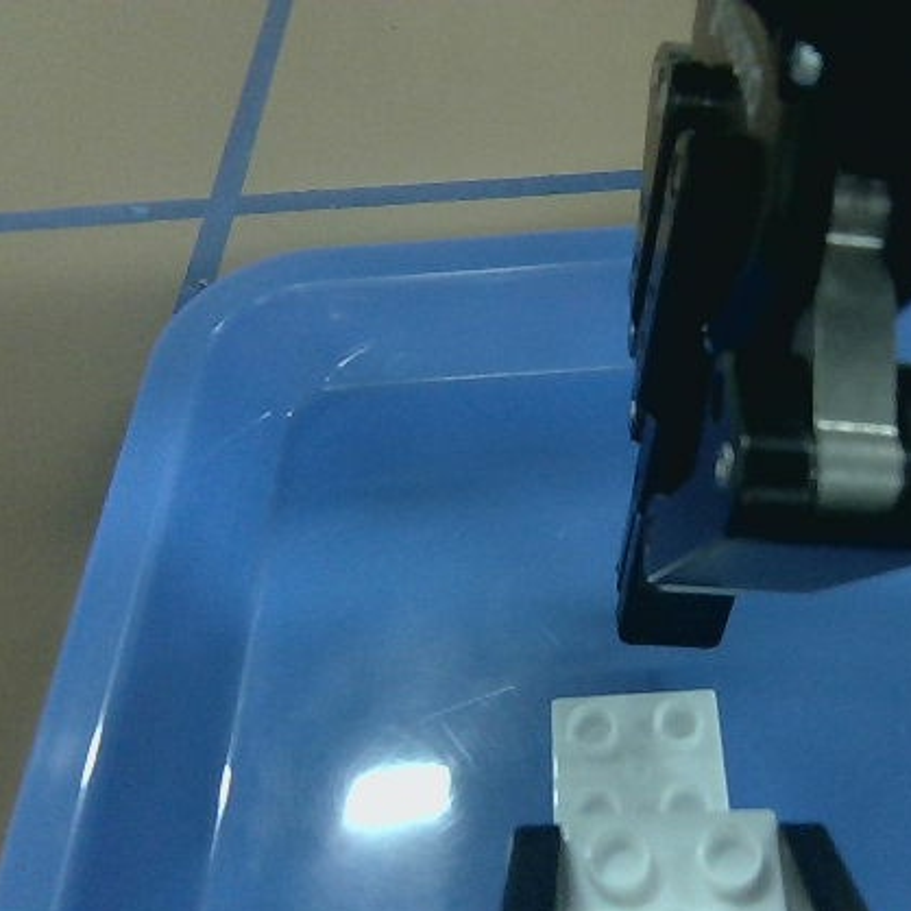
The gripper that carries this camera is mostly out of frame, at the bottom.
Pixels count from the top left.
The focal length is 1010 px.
The separation between the fingertips and the held block located at [678, 905] measures 20mm.
